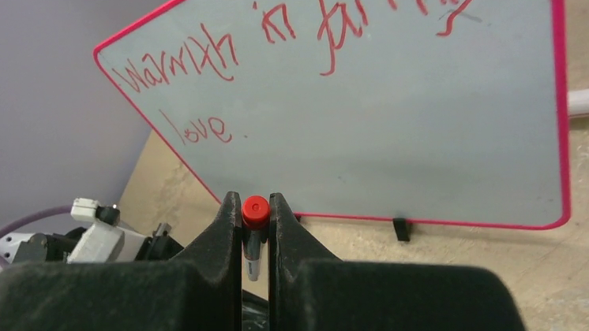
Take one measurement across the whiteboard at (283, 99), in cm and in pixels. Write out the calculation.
True span ≈ 41.8 cm
Opposite edges: (128, 99), (564, 99)
Span in the image = 564 − 128 = 436 px
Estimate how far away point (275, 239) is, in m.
0.096
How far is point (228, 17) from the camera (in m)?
0.274
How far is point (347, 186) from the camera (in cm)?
36.9
